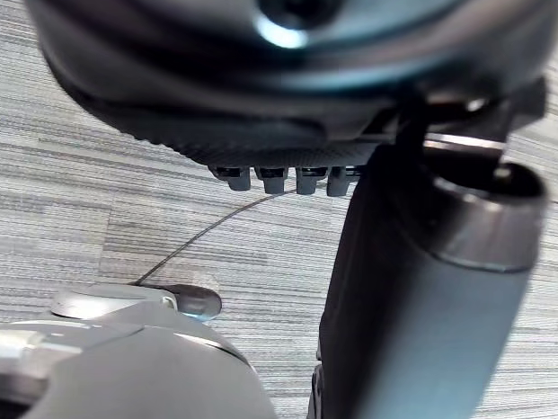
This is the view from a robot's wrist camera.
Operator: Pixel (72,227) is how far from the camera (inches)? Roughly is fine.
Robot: 22 in
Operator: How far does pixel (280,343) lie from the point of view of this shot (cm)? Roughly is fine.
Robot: 61 cm
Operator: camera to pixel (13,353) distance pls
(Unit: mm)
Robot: 91 mm
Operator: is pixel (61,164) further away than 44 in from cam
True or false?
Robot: false
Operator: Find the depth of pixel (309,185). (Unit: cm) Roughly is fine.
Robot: 17 cm
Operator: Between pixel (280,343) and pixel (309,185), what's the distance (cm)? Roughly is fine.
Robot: 55 cm
